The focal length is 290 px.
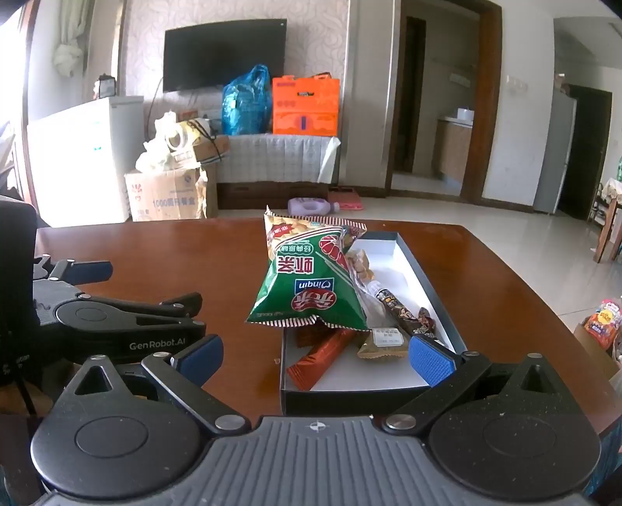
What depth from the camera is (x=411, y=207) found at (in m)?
2.751

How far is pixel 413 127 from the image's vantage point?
390.5 cm

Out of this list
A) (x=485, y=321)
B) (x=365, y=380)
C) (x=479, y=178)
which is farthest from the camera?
(x=479, y=178)

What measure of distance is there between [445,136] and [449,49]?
60.37 inches

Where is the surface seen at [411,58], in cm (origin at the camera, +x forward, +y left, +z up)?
(339.5, -143.3, 320.7)

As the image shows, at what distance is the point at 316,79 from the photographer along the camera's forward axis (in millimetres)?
1831

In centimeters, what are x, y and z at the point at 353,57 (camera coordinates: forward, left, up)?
(218.7, -34.2, 199.2)

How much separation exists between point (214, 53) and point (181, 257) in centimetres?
252.1

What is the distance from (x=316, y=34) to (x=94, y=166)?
2.306 metres

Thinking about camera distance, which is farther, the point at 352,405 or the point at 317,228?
the point at 317,228

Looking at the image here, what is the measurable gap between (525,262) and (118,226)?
8.771 ft

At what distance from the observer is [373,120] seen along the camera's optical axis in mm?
2533

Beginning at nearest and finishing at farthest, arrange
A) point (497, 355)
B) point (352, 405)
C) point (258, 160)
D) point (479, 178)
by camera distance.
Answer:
point (352, 405) < point (497, 355) < point (258, 160) < point (479, 178)

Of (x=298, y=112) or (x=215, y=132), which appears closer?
(x=298, y=112)

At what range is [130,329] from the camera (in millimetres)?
148

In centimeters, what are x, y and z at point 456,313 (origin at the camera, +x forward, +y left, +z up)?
(44.4, -23.5, -7.5)

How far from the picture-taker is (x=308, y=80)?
1837mm

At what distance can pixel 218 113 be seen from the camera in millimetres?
2351

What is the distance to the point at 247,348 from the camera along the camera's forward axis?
0.365 metres

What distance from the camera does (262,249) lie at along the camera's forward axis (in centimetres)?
59.1

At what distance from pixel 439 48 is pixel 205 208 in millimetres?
4252

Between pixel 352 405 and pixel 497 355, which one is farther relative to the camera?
pixel 497 355

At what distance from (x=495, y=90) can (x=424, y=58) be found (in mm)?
1549
